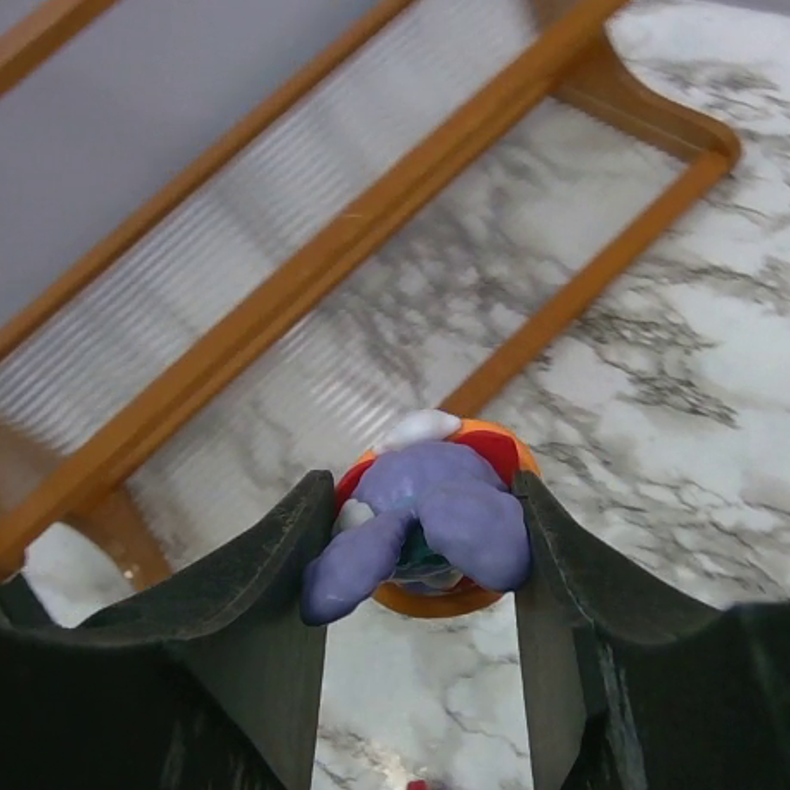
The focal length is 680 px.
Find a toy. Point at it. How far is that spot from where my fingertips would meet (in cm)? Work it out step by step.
Where the fingertips would meet: pixel (424, 487), depth ≈ 14.9 cm
Toy: pixel (431, 541), depth ≈ 10.7 cm
Ahead = object depth - fingertip depth = 10.7 - 14.9 = -4.2 cm
Right of the fingertips ≈ 0.3 cm
Down from the fingertips ≈ 0.3 cm
Straight-line distance = √(ahead² + right² + down²) = √((-4.2)² + 0.3² + 0.3²) = 4.2 cm
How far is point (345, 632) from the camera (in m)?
0.415
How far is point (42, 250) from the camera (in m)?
0.624
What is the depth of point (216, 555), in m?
0.097
